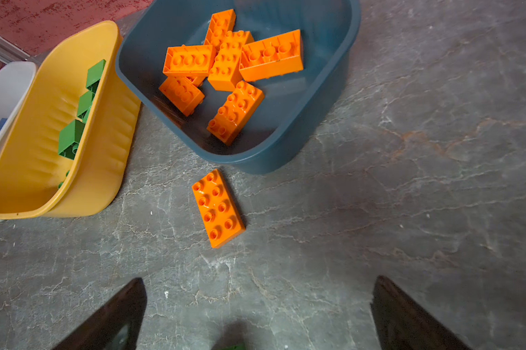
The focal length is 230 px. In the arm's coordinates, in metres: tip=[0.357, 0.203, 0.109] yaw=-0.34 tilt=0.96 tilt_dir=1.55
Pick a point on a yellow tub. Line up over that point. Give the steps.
Yellow tub: at (23, 193)
Spot straight below the gripper: (305, 282)
Offset right in the picture ≈ -0.346 m
Offset up in the picture ≈ 0.097 m
Picture right, in the arm's axes = (cos(yaw), sin(yaw)) = (cos(-0.34), sin(-0.34)) = (0.943, -0.333)
Picture up, in the arm's axes = (-sin(yaw), cos(yaw)) = (0.333, 0.943)
Move = offset right × picture right + offset up × picture up = -0.346 × (0.943, -0.333) + 0.097 × (0.333, 0.943) = (-0.294, 0.207) m
Goal = tip + move = (0.357, 0.203) + (-0.294, 0.207) = (0.063, 0.410) m
Length of the move = √((-0.294)² + 0.207²) = 0.360 m
Already lined up (within 0.02 m)? 0.360 ≥ 0.02, so no
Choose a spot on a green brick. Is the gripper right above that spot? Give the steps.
Green brick: at (71, 133)
Spot straight below the gripper: (305, 282)
Offset right in the picture ≈ -0.278 m
Offset up in the picture ≈ 0.163 m
Picture right, in the arm's axes = (cos(yaw), sin(yaw)) = (cos(-0.34), sin(-0.34)) = (0.943, -0.333)
Picture up, in the arm's axes = (-sin(yaw), cos(yaw)) = (0.333, 0.943)
Move = offset right × picture right + offset up × picture up = -0.278 × (0.943, -0.333) + 0.163 × (0.333, 0.943) = (-0.208, 0.246) m
Goal = tip + move = (0.357, 0.203) + (-0.208, 0.246) = (0.149, 0.449) m
Length of the move = √((-0.208)² + 0.246²) = 0.322 m
Lined up (within 0.02 m)? 0.322 ≥ 0.02, so no
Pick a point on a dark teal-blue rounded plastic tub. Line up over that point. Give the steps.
Dark teal-blue rounded plastic tub: at (281, 0)
Spot straight below the gripper: (305, 282)
Offset right in the picture ≈ 0.011 m (measured parallel to the ground, though from here the point appears left of the landing spot)
Offset up in the picture ≈ 0.235 m
Picture right, in the arm's axes = (cos(yaw), sin(yaw)) = (cos(-0.34), sin(-0.34)) = (0.943, -0.333)
Picture up, in the arm's axes = (-sin(yaw), cos(yaw)) = (0.333, 0.943)
Move = offset right × picture right + offset up × picture up = 0.011 × (0.943, -0.333) + 0.235 × (0.333, 0.943) = (0.089, 0.218) m
Goal = tip + move = (0.357, 0.203) + (0.089, 0.218) = (0.446, 0.421) m
Length of the move = √(0.089² + 0.218²) = 0.235 m
Already lined up (within 0.02 m)? 0.235 ≥ 0.02, so no
